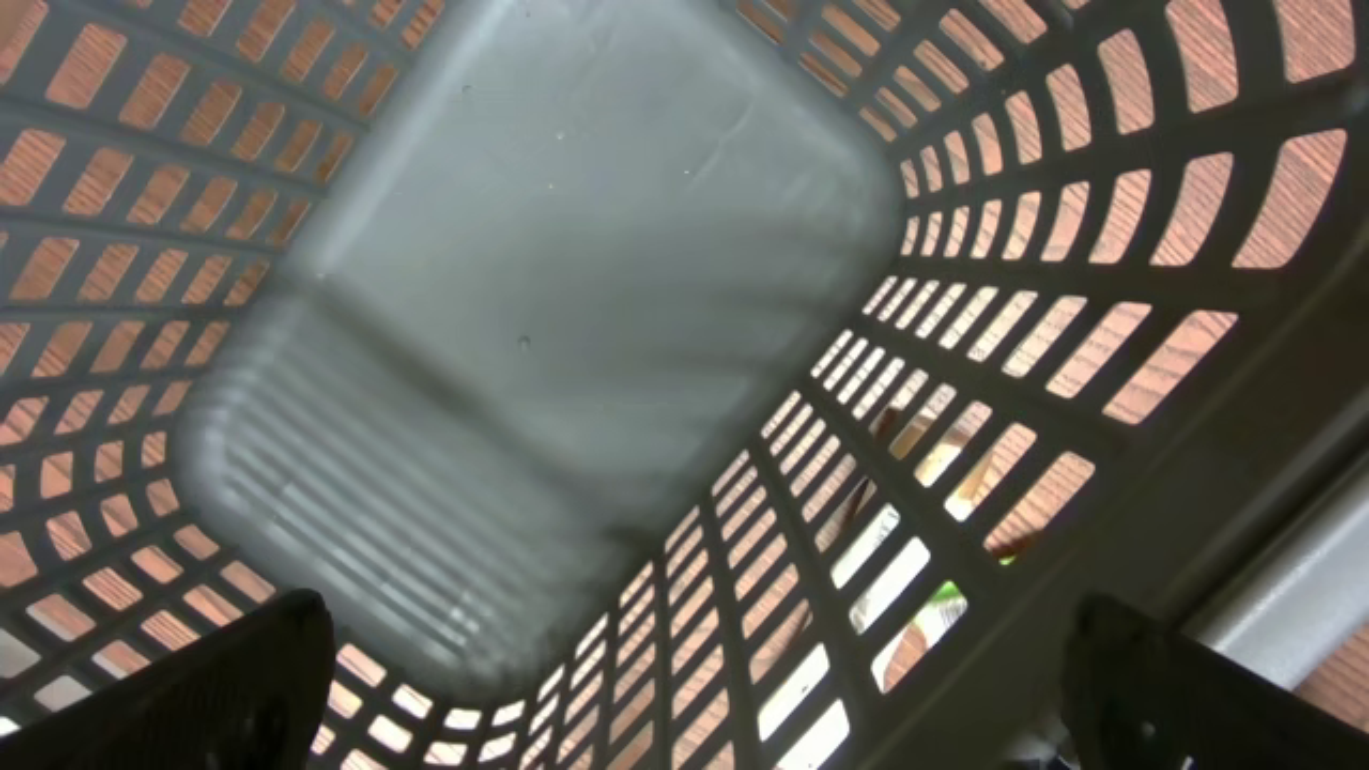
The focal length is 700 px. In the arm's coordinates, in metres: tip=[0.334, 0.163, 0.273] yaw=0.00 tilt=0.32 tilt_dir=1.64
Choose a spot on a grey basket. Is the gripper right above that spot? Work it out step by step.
Grey basket: pixel (1085, 371)
Spot straight below the gripper: (695, 382)
Error right in the picture ≈ 0.090 m
Error up in the picture ≈ 0.030 m
Picture right, in the arm's axes = (cos(yaw), sin(yaw)) = (cos(0.00), sin(0.00)) = (1.000, 0.000)
Picture up, in the arm's axes = (-sin(yaw), cos(yaw)) = (0.000, 1.000)
Move = error right × picture right + error up × picture up = 0.090 × (1.000, 0.000) + 0.030 × (0.000, 1.000) = (0.090, 0.030) m
Target = tip + move = (0.334, 0.163) + (0.090, 0.030) = (0.424, 0.193) m
Length of the move = √(0.090² + 0.030²) = 0.095 m
Lined up (within 0.02 m)? 0.095 ≥ 0.02, so no
